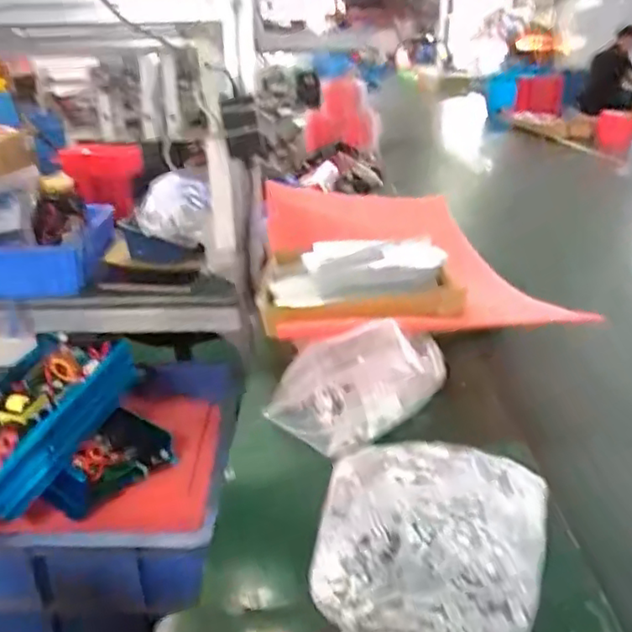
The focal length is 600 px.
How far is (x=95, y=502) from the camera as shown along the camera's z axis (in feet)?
2.458

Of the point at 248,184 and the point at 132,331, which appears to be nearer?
the point at 248,184

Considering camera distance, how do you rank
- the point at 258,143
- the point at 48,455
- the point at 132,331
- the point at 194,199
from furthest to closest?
the point at 194,199
the point at 132,331
the point at 258,143
the point at 48,455

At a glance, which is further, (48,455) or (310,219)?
(310,219)

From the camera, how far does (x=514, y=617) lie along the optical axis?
1.362 ft

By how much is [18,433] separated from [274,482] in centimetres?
37.3

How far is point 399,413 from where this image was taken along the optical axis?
625 millimetres

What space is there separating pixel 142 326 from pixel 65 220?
0.244 metres

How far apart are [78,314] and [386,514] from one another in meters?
0.670

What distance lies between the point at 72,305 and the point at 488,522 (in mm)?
728

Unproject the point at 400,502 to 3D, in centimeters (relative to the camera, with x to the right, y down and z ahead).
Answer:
(6.7, 14.9, 49.0)

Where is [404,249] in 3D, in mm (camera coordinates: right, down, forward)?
(129, -98, 895)

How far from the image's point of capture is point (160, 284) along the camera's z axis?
3.180 ft

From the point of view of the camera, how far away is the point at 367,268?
86.0 cm

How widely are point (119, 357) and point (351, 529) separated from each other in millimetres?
478

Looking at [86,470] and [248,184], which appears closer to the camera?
[86,470]

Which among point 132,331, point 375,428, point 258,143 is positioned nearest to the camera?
point 375,428

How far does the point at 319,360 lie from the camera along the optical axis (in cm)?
57.6

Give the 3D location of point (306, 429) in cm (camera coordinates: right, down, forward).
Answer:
(-0.9, 10.2, 54.9)

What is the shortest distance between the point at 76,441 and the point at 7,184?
18.66 inches

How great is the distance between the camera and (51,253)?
2.996 feet

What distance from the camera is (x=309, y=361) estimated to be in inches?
22.92

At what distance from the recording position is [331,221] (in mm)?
1078
